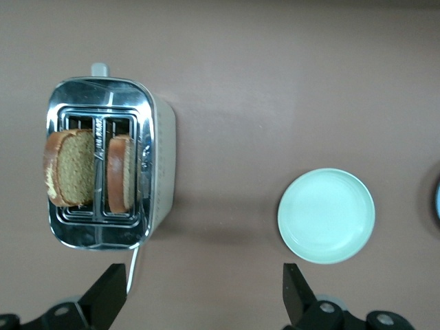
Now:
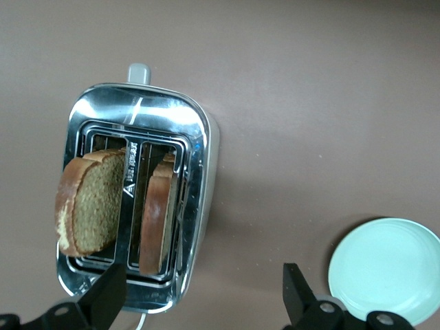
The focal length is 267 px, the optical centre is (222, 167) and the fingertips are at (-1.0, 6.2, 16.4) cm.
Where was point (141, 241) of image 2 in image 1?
[109, 186]
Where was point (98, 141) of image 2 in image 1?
[73, 123]
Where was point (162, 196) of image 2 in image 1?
[120, 150]
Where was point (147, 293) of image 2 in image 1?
[121, 233]
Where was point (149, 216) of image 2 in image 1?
[112, 165]
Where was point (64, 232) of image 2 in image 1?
[52, 183]
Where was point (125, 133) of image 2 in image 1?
[91, 112]
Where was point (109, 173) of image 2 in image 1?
[83, 144]
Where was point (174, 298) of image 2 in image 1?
[143, 235]
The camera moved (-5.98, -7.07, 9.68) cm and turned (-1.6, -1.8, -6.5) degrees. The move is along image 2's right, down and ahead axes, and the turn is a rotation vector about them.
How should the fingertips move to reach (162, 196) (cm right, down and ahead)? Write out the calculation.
Same point in image 1: (120, 150)
Lens distortion: small
Corrected for the turn = (120, 150) rotated by (1.6, 1.8, 6.5) degrees = (132, 132)
Disparity in y = 132 - 196 = -64 px
Pixels from centre = 132 - 167 = -35 px
Depth = (focal length * move down - pixels from centre * move ahead) / disparity = (267 * (-7.07) - (-35) * 9.68) / (-64) = (-1887.69 - (-338.8)) / (-64) = -1548.89 / (-64) = 24.2 cm
Right of the camera = (x - centre x) * depth / focal length = (162 - 222) * 24.2 / 267 = -5.4 cm
Down from the camera = (y - centre y) * depth / focal length = (196 - 167) * 24.2 / 267 = 2.6 cm
Offset = (right, down, depth) - fingertips = (-5.4, 2.6, 24.2) - (-1.0, 6.2, 16.4) = (-4.4, -3.6, 7.8) cm
Between the fingers? no
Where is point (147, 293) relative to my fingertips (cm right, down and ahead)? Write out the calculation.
Same point in image 1: (121, 233)
Lens distortion: small
Corrected for the turn = (121, 233) rotated by (1.6, 1.8, 6.5) degrees = (125, 213)
Disparity in y = 213 - 293 = -80 px
Pixels from centre = 213 - 167 = 46 px
Depth = (focal length * move down - pixels from centre * move ahead) / disparity = (267 * (-7.07) - 46 * 9.68) / (-80) = (-1887.69 - 445.28) / (-80) = -2332.97 / (-80) = 29.2 cm
Right of the camera = (x - centre x) * depth / focal length = (147 - 222) * 29.2 / 267 = -8.2 cm
Down from the camera = (y - centre y) * depth / focal length = (293 - 167) * 29.2 / 267 = 13.8 cm
Offset = (right, down, depth) - fingertips = (-8.2, 13.8, 29.2) - (-1.0, 6.2, 16.4) = (-7.2, 7.6, 12.8) cm
Between the fingers? no
